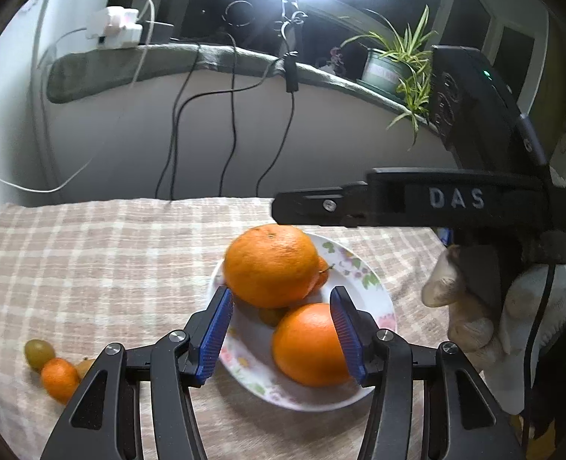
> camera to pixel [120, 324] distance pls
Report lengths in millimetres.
About 149 mm
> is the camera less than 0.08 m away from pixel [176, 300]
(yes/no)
No
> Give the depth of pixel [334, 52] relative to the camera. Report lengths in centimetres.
About 85.2 cm
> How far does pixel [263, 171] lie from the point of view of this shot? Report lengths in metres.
About 0.456 m
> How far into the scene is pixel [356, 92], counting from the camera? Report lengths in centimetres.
About 37.5 cm
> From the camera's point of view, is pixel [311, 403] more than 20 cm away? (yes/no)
No
